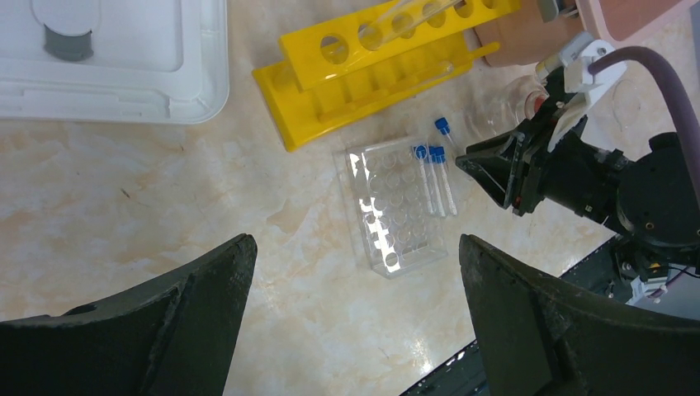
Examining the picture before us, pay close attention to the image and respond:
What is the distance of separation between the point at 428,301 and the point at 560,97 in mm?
257

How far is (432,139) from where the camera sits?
1.324 feet

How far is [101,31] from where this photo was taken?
26.7 centimetres

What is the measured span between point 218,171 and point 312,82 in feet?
0.40

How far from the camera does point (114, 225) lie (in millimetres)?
280

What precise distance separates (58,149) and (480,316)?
0.31 metres

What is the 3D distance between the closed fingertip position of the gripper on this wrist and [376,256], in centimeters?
23.6

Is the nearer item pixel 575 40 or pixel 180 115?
pixel 575 40

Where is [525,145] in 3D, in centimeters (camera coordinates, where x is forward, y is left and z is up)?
(29.3, -14.0, 4.3)

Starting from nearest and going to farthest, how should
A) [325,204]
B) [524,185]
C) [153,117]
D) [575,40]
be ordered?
[575,40], [153,117], [524,185], [325,204]

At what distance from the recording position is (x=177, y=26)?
0.940 feet

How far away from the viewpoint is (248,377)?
1.091 feet

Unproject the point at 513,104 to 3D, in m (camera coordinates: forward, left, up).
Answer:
(0.396, -0.176, 0.105)

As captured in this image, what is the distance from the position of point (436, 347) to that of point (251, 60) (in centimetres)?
37.1

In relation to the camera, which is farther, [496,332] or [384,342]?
[384,342]

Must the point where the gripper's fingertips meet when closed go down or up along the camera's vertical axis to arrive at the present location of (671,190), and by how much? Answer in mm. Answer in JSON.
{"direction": "up", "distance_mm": 24}

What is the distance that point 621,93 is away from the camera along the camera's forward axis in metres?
0.55

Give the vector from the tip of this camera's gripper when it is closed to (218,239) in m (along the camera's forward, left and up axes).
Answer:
(0.164, 0.121, -0.017)

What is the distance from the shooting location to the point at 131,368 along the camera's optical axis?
6.8cm

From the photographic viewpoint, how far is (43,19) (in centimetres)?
25.1

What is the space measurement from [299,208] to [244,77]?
127 millimetres

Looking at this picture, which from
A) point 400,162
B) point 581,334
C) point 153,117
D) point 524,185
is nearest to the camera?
point 581,334

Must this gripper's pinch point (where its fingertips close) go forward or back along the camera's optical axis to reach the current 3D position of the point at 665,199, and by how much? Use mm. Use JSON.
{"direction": "forward", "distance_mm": 56}

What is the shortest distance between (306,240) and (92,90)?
8.26 inches

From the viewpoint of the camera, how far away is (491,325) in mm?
113

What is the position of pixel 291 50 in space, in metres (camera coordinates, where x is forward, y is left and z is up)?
(0.240, 0.043, 0.099)

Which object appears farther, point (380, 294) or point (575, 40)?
point (380, 294)
